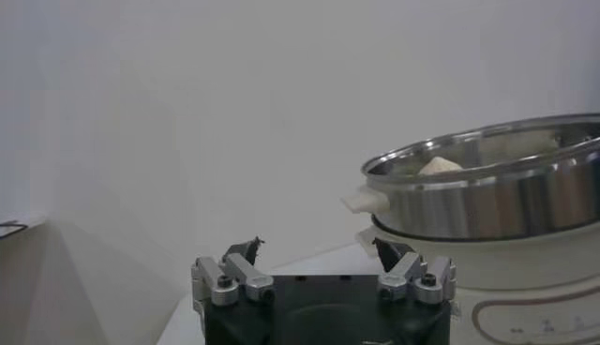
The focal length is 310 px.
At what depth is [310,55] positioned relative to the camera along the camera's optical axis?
66.6cm

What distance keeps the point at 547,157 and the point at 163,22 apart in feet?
2.16

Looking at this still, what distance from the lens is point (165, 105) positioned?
2.057 feet

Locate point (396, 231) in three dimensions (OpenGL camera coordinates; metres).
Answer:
(0.108, -0.060, -0.349)

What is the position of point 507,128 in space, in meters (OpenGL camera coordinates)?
(0.320, 0.075, -0.473)

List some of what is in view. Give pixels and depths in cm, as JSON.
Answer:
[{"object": "steamer", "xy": [487, 191], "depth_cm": 27.6}]

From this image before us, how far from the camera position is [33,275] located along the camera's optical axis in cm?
62.7

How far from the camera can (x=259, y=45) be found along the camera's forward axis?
0.65 metres

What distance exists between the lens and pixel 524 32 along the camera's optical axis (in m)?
0.76

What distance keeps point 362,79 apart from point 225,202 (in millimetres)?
407

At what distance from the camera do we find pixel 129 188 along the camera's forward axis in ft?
2.08

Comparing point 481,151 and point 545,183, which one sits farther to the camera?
point 481,151

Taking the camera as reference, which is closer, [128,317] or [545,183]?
[545,183]

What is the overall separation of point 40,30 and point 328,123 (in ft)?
1.90

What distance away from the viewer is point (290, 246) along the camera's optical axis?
2.316 ft

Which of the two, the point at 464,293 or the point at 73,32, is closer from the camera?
the point at 464,293

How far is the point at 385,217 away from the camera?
14.20 inches

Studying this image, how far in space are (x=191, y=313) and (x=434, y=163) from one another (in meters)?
0.54
